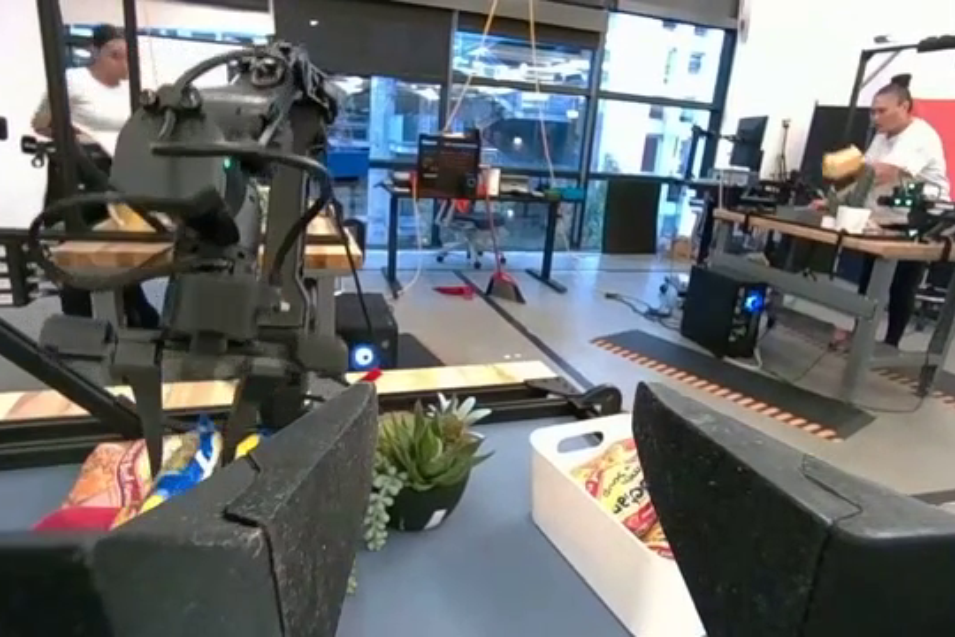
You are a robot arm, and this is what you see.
Operator: How far must the arm move sideways so the gripper is aligned with the white bin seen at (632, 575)?
a: 11 cm left b: 11 cm right
Robot: b
Operator: How much reach is still needed along the approach axis to get level with the white bin?
a: 22 cm b: 12 cm
Robot: a
